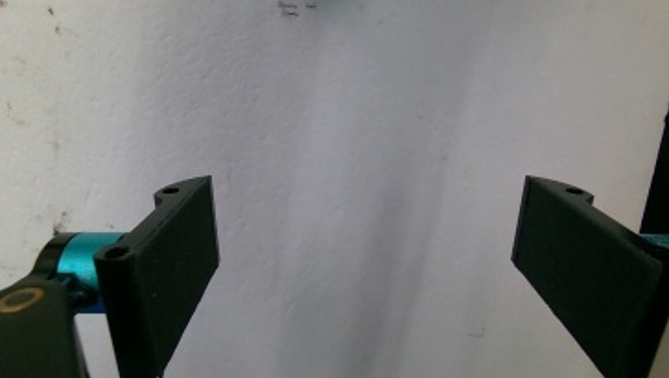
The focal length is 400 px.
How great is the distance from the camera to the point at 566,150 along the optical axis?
0.168 metres

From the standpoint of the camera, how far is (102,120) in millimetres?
174

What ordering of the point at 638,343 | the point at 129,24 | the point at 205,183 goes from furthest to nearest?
the point at 129,24 > the point at 205,183 > the point at 638,343

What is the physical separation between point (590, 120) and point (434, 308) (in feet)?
0.340

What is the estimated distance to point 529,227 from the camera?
10.1 centimetres

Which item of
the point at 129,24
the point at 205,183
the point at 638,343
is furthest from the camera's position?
the point at 129,24

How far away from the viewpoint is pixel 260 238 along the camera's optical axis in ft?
0.582

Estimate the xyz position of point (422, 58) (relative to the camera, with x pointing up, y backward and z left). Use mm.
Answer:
(54, -166, -37)

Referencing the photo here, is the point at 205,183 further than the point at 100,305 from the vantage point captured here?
Yes

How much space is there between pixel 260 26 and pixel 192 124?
0.051 metres

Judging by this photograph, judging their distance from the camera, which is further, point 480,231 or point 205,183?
point 480,231

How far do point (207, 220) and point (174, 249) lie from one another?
22mm

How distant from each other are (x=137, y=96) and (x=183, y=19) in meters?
0.039

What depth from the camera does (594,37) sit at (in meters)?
0.163

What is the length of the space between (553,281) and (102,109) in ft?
0.597

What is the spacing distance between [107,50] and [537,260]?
0.597 ft

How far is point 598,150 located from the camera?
0.551 ft

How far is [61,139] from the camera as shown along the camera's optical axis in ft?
0.577

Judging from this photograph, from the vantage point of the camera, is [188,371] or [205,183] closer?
[205,183]

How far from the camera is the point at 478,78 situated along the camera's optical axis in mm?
167

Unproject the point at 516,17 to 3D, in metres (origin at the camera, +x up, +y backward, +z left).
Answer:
(0.070, -0.163, -0.075)

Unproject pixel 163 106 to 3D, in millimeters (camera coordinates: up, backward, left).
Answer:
(36, -173, 75)

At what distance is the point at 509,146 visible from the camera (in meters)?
0.169
